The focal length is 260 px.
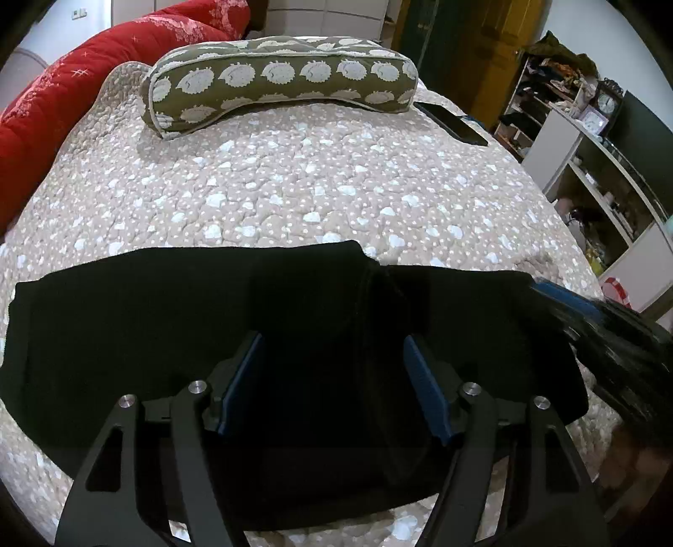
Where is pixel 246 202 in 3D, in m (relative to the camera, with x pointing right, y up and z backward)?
(-0.069, 0.059, -0.195)

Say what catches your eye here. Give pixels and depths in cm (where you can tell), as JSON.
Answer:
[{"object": "red duvet", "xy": [62, 96]}, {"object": "long olive pillow", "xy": [277, 83], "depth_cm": 25.4}, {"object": "black phone", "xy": [452, 121], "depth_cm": 38.1}, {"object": "black pants", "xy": [169, 319], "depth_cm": 11.6}, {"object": "bed", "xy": [337, 189], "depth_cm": 21.7}]

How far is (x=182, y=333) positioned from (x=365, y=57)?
0.39m

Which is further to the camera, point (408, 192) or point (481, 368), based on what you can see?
point (408, 192)

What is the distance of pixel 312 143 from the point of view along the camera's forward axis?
25.9 cm

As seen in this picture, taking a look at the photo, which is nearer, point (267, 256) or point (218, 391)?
point (218, 391)

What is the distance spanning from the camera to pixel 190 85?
20.4cm

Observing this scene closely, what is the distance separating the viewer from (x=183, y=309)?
0.12m

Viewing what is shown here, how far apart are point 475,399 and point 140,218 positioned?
0.829 ft

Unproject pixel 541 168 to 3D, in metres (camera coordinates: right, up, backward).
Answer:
(1.295, 0.664, -1.112)

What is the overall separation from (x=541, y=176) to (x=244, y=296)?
178.6 cm

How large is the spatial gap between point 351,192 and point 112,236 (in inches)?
8.42

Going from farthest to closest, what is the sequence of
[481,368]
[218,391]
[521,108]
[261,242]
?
[521,108], [261,242], [481,368], [218,391]

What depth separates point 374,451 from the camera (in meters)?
0.10

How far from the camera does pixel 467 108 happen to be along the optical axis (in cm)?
210.1

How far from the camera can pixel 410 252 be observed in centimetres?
18.8

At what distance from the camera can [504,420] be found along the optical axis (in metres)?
0.06

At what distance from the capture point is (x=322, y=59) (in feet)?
0.83
